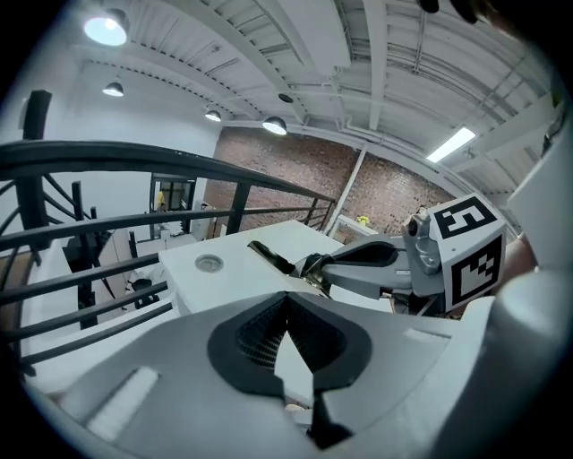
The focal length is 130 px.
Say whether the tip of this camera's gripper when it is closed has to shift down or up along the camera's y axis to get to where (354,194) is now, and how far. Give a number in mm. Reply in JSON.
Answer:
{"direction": "up", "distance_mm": 790}

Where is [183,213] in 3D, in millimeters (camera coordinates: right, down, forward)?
(-390, -46, 446)

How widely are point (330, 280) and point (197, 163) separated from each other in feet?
1.65

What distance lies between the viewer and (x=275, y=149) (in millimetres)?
3765

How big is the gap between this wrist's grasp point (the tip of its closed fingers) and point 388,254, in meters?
0.14

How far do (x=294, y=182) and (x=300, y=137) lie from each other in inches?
51.23

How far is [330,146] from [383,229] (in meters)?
2.43

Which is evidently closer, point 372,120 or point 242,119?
point 372,120

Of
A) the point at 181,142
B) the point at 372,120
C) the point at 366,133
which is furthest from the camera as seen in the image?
the point at 181,142

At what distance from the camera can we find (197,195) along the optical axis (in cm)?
532.8

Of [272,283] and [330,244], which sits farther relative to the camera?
[330,244]

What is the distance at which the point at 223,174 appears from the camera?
499 mm

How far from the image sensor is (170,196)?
5169 millimetres

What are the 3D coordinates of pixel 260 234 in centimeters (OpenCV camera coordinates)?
(-9.8, 3.4, 52.5)

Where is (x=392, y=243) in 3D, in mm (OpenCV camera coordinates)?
(142, 23, 152)

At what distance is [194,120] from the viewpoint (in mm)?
3518

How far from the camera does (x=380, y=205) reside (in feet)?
8.97

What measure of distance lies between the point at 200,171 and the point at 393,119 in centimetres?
337.5

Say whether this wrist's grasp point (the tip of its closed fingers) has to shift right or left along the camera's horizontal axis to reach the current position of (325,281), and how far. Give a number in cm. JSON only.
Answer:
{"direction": "right", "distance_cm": 4.3}

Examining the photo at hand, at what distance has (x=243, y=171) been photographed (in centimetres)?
57.7

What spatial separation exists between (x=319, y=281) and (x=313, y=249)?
16.73 inches

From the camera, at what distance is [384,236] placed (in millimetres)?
168

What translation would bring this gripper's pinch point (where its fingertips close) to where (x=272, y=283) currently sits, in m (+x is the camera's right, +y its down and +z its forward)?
(-0.039, 0.083, 0.192)

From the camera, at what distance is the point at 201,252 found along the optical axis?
306 mm

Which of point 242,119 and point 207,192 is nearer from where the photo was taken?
point 242,119

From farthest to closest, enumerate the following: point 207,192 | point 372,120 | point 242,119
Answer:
point 207,192
point 242,119
point 372,120

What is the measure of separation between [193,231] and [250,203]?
305.9cm
